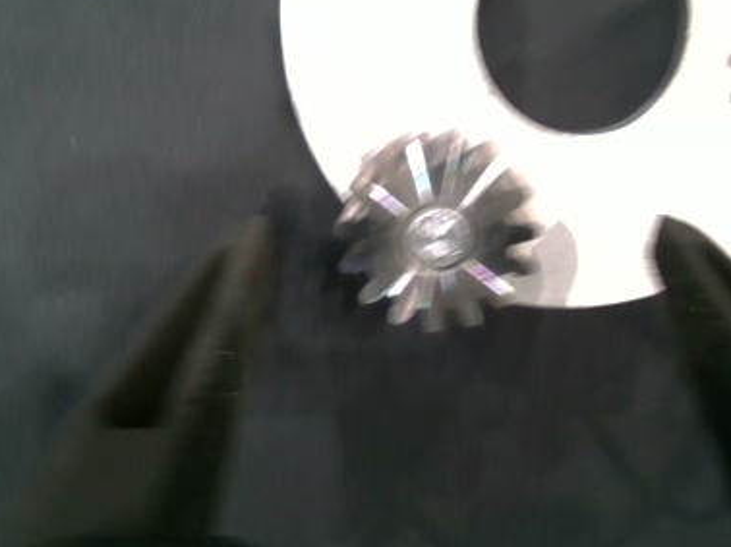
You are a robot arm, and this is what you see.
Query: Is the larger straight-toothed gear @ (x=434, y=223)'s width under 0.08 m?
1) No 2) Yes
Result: 2
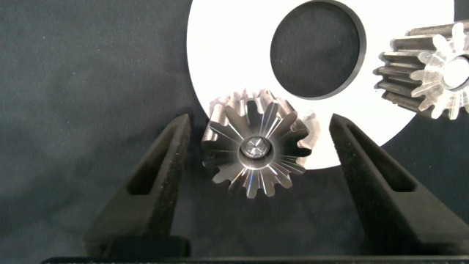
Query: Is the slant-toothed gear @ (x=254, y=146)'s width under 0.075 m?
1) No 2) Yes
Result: 2
